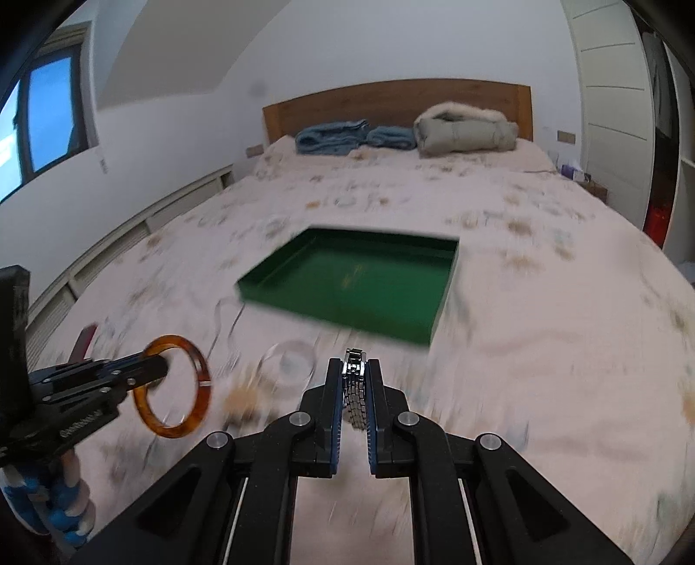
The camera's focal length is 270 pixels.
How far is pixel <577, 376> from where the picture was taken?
About 7.9 inches

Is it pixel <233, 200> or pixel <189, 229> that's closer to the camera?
Pixel <189, 229>

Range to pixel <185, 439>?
About 8.6 inches

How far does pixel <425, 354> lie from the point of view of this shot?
About 10.9 inches

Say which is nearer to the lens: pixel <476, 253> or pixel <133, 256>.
Pixel <476, 253>

